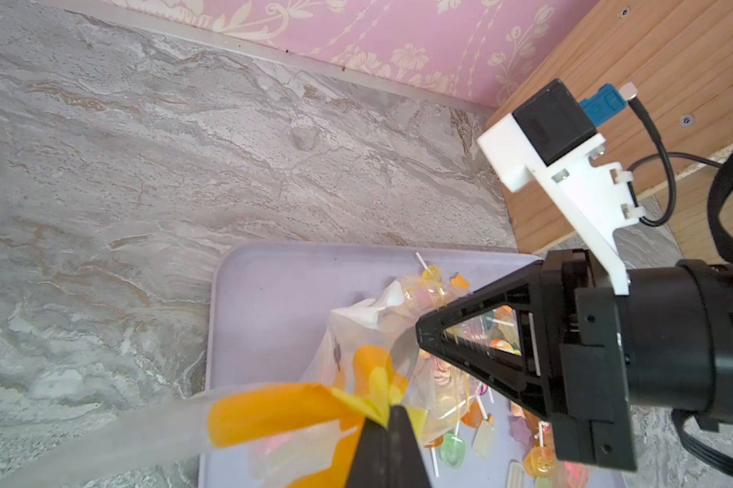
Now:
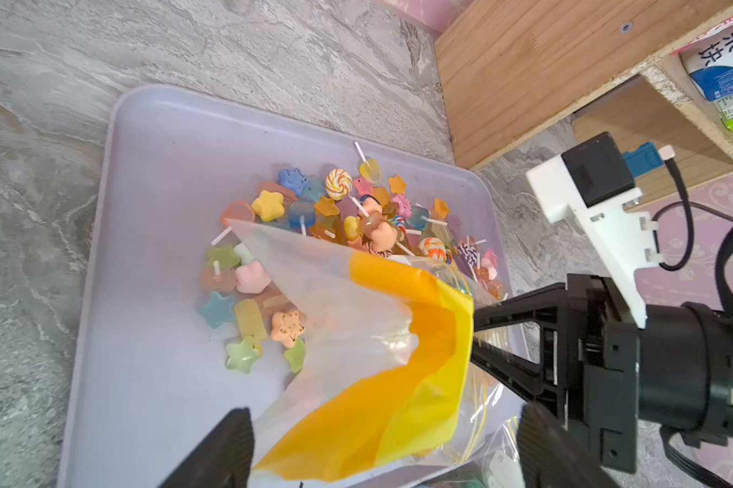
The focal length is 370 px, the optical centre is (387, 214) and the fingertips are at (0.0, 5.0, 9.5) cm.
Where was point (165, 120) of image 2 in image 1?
[254, 268]
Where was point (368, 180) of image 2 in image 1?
[430, 285]
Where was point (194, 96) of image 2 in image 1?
[276, 241]
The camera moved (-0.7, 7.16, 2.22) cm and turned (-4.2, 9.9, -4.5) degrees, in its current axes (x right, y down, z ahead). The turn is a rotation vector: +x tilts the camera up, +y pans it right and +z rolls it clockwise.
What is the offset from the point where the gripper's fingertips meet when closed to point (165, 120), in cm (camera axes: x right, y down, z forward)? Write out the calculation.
Same point in image 1: (254, 268)
Lens distortion: small, but non-square pixels can throw off triangulation
Estimated depth ≈ 25.9 cm
Right of the camera ≈ -15.6 cm
Down from the camera ≈ -6.2 cm
Offset = (right, down, depth) − fingertips = (-15.6, -6.2, 25.9) − (0.0, 5.0, 9.5) = (-15.6, -11.2, 16.4) cm
If I closed now, would that point be between the fingertips? no
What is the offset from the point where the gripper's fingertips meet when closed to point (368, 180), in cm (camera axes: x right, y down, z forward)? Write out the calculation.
Same point in image 1: (430, 285)
Lens distortion: small, but non-square pixels can throw off triangulation
Estimated depth ≈ 35.0 cm
Right of the camera ≈ -1.8 cm
Down from the camera ≈ -3.0 cm
Offset = (right, down, depth) − fingertips = (-1.8, -3.0, 35.0) − (0.0, 5.0, 9.5) = (-1.8, -8.0, 25.5) cm
If I closed now, would that point be between the fingertips? no
